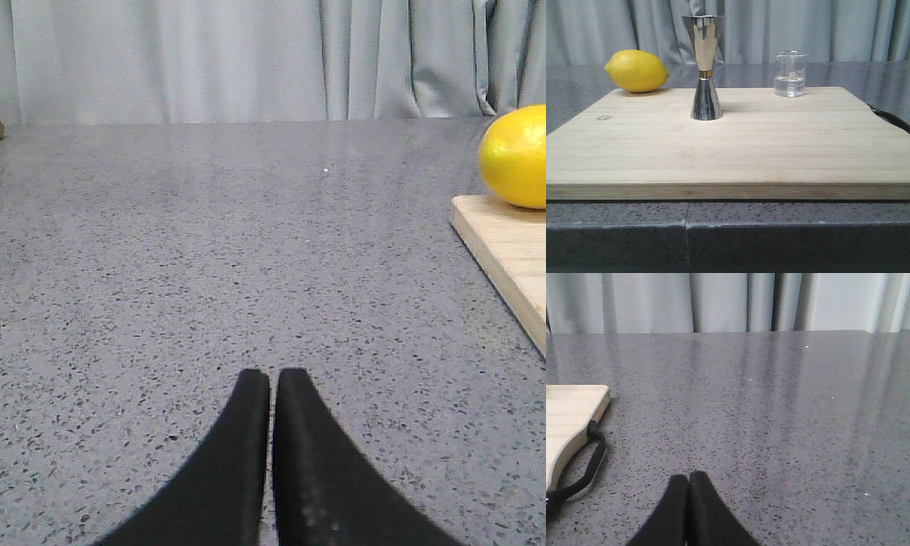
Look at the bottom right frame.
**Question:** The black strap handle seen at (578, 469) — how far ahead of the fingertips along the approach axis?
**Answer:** 13.8 cm

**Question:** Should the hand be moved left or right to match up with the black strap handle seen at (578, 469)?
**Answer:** left

